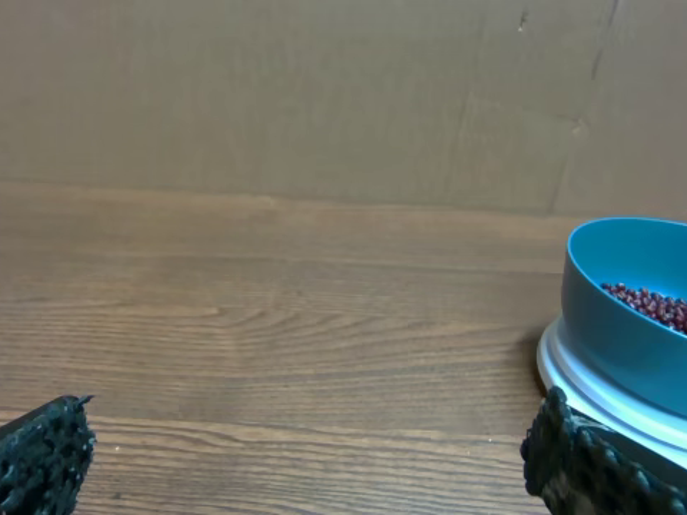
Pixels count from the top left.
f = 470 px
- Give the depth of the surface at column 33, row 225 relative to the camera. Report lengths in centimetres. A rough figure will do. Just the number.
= 49
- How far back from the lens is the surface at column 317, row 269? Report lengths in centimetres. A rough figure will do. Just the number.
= 46
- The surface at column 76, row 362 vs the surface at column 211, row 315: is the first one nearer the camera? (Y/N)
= Y
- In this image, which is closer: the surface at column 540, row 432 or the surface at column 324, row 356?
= surface at column 540, row 432
